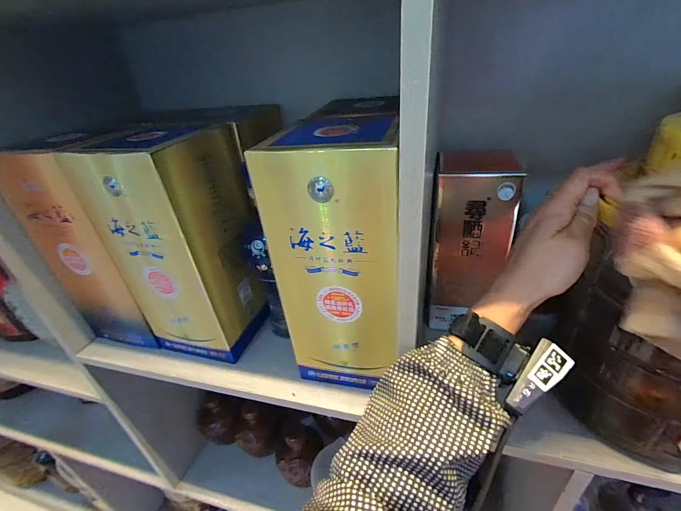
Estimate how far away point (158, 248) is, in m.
0.394
